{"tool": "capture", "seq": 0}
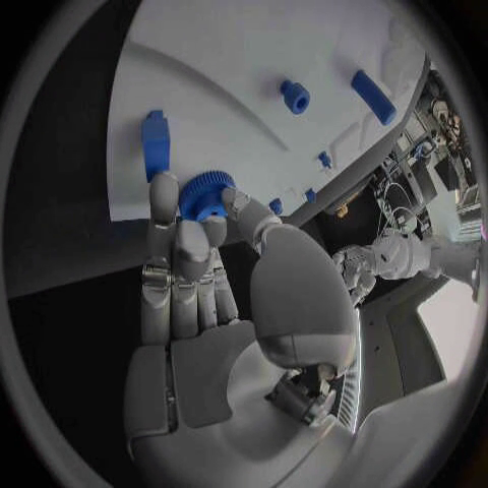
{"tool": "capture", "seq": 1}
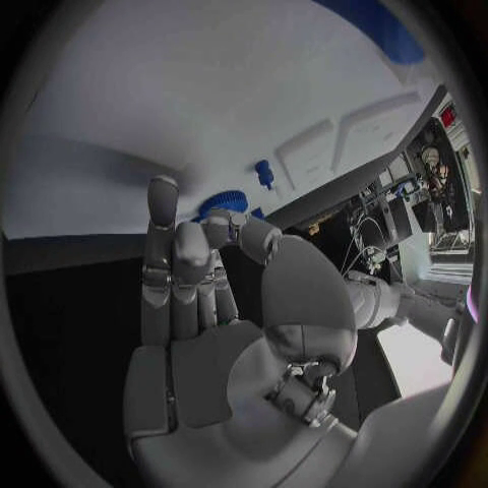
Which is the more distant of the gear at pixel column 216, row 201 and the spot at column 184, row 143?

Comparing how far the gear at pixel column 216, row 201 and the spot at column 184, row 143 are from the camera, the farther is the gear at pixel column 216, row 201.

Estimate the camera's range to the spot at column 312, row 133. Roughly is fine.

The distance between the lens and the spot at column 312, row 133 is 88 millimetres.

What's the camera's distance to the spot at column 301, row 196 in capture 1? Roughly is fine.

The distance from the camera to the spot at column 301, row 196 in capture 1 is 259 millimetres.

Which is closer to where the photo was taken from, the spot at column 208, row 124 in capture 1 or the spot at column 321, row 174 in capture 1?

In the depth comparison of the spot at column 208, row 124 in capture 1 and the spot at column 321, row 174 in capture 1, the closer one is the spot at column 208, row 124 in capture 1.

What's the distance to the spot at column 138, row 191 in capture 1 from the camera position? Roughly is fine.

The spot at column 138, row 191 in capture 1 is at a depth of 85 millimetres.

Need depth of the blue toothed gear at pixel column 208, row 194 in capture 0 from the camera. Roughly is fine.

The camera is separated from the blue toothed gear at pixel column 208, row 194 in capture 0 by 125 millimetres.

